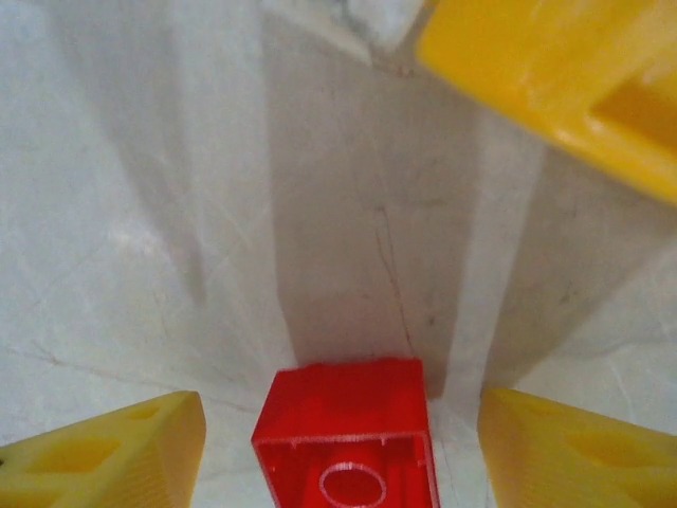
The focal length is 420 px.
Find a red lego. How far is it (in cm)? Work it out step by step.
Pixel: (347, 434)
Edges: (253, 445), (428, 431)
Span in pixels = sqrt((428 - 253)**2 + (445 - 431)**2) = 176 px
True span ~ 3.1 cm
Distance = focal length * true span / span in pixels = 420 * 3.1 / 176 = 7.4 cm
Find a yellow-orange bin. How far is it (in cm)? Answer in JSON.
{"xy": [561, 74], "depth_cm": 6.2}
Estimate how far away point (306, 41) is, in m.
0.068
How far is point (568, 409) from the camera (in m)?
0.077
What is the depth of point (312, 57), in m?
0.069
